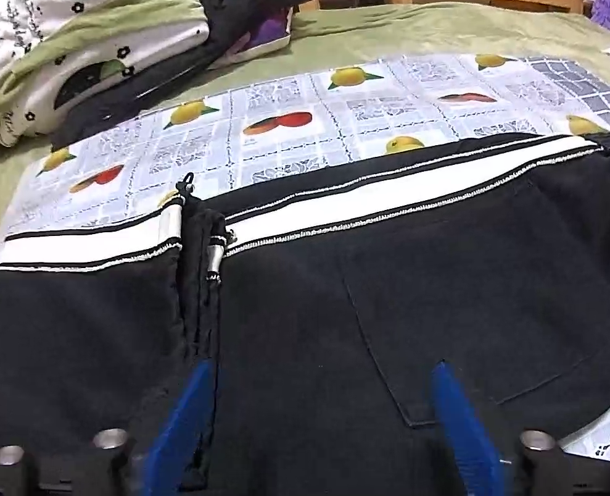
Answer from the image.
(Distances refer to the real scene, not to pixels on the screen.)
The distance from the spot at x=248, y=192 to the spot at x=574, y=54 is 83 centimetres.
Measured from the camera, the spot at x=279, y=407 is 20 centimetres away.
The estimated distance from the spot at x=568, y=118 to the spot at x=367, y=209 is 33 centimetres.
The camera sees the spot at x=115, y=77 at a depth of 60 centimetres.
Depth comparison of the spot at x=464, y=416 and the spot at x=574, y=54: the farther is the spot at x=574, y=54.
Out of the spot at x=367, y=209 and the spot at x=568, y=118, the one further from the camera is the spot at x=568, y=118.
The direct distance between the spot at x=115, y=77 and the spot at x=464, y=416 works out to 74 centimetres.
